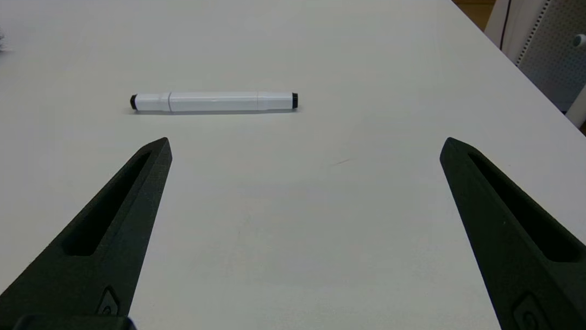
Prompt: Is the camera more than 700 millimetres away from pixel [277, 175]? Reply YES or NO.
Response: NO

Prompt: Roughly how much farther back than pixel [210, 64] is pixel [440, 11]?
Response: ~153 millimetres

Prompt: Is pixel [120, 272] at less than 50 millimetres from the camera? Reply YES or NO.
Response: NO

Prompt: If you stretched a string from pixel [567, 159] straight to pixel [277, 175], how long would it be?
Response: ~242 millimetres

